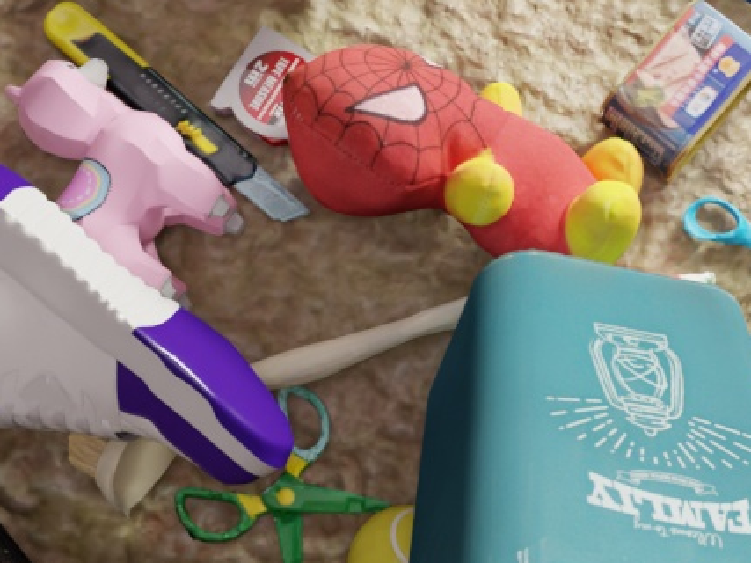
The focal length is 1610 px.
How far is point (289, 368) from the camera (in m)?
0.89
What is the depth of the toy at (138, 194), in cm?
94.2
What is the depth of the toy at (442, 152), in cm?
92.2
